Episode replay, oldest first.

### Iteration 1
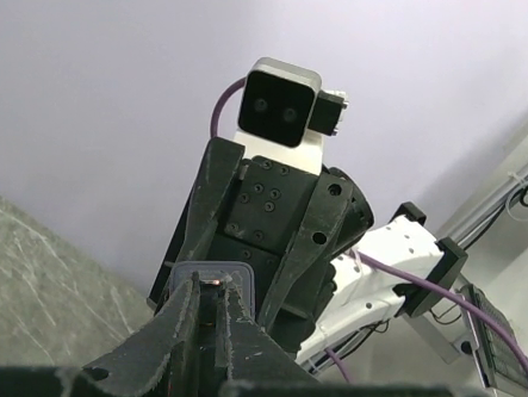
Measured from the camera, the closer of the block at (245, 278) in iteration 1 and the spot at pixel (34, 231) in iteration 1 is the block at (245, 278) in iteration 1.

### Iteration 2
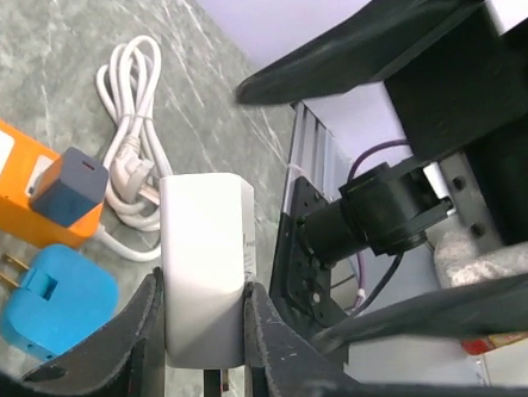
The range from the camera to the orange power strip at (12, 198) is 249 mm.
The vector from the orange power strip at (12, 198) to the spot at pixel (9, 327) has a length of 70 mm.
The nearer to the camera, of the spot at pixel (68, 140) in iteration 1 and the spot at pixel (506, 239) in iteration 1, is the spot at pixel (68, 140) in iteration 1.
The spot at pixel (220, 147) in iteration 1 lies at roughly 265 mm from the camera.
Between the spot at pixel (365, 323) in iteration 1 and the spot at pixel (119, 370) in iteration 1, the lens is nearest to the spot at pixel (119, 370) in iteration 1.
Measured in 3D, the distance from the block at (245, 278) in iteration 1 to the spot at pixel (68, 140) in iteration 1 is 615 mm.
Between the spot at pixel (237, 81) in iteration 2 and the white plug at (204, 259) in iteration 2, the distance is 513 mm.
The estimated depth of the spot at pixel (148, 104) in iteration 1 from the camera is 688 mm.
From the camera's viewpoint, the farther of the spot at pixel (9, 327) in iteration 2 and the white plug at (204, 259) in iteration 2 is the spot at pixel (9, 327) in iteration 2.
